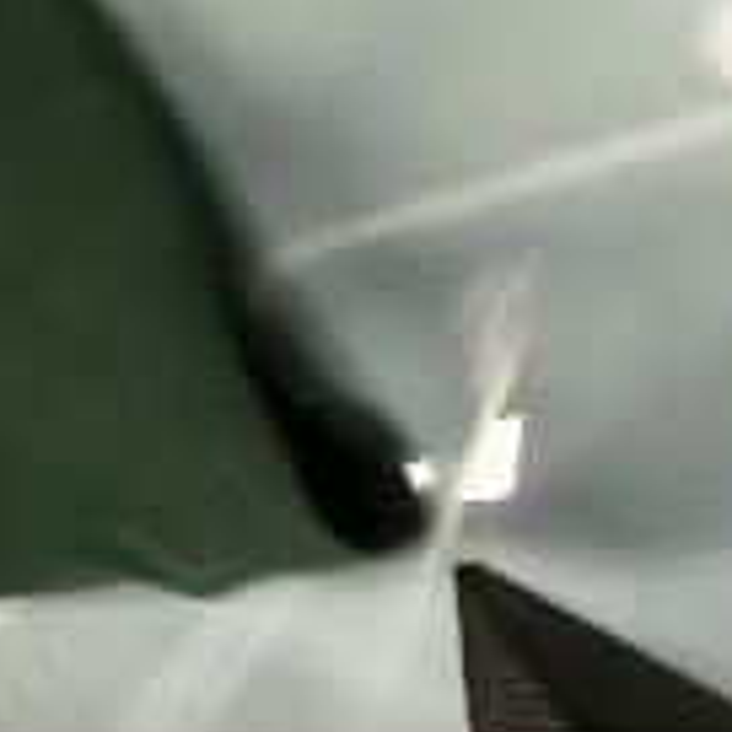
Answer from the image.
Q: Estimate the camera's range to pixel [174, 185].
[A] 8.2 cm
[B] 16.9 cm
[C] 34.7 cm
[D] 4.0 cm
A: [B] 16.9 cm
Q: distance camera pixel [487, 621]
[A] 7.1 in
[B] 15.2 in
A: [A] 7.1 in
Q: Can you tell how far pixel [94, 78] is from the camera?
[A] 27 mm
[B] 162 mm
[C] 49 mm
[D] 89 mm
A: [B] 162 mm
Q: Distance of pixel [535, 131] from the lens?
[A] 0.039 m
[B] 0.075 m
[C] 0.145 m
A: [C] 0.145 m
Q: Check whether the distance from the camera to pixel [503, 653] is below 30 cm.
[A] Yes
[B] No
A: [A] Yes
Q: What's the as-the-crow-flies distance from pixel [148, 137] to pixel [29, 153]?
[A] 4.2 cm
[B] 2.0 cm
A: [B] 2.0 cm
